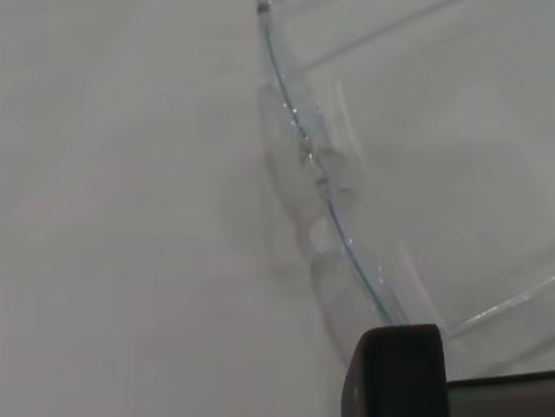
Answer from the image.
Is it the point at column 426, row 284 or the point at column 349, row 3 that's closer to the camera?
Answer: point at column 426, row 284
Is it the point at column 551, row 218 or the point at column 70, row 110 that's closer to the camera?
Answer: point at column 551, row 218
I want to know how far the point at column 430, row 198 is from the camera. Measure in millimeters. Digits only.
Answer: 380
